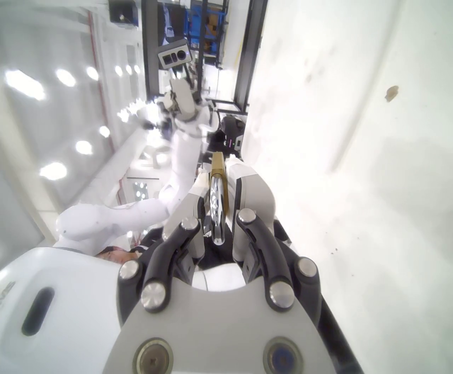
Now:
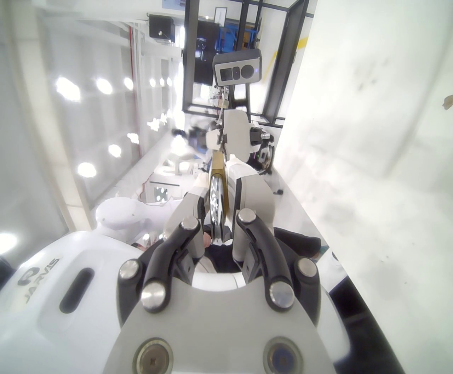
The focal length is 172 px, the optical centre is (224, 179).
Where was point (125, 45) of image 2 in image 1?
[84, 32]
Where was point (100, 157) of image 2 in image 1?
[69, 156]
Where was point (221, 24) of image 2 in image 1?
[187, 7]
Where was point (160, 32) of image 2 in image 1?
[121, 16]
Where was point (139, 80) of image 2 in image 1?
[104, 69]
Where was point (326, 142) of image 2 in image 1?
[283, 135]
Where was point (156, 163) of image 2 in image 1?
[131, 157]
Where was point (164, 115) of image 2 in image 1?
[135, 105]
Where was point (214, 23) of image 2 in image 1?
[180, 6]
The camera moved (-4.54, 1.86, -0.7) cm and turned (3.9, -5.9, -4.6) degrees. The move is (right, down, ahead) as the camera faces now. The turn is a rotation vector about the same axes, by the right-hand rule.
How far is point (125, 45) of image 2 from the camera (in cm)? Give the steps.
In image 1: (84, 32)
Lens distortion: too large to triangulate
Depth by eye ≈ 396.0 cm
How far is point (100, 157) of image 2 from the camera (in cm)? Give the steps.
In image 1: (69, 156)
Lens distortion: too large to triangulate
Depth by eye ≈ 417.1 cm
